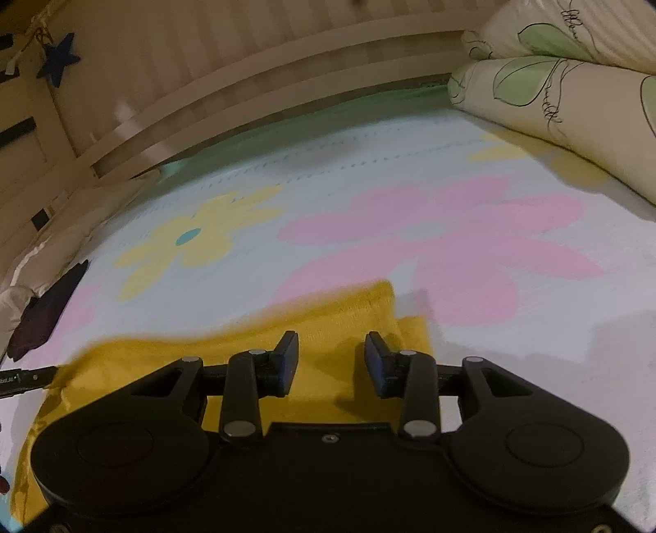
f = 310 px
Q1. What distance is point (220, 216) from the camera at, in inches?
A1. Point (220, 216) appears at a camera distance of 18.0 in.

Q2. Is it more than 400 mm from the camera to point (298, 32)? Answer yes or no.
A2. yes

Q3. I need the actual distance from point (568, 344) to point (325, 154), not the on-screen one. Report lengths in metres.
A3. The distance separating point (568, 344) and point (325, 154) is roughly 0.490 m.

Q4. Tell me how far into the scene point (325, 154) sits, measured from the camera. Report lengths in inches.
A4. The depth of point (325, 154) is 20.8 in.

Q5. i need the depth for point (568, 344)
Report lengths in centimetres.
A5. In this image, the depth of point (568, 344) is roughly 13.8 cm.

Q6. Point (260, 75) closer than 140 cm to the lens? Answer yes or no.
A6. yes

